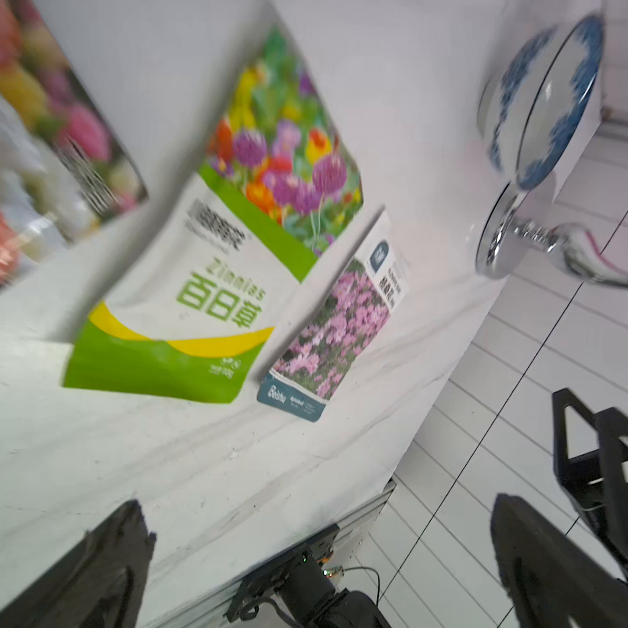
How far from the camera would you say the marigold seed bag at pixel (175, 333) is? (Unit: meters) 0.197 m
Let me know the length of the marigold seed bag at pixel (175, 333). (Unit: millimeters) 178 mm
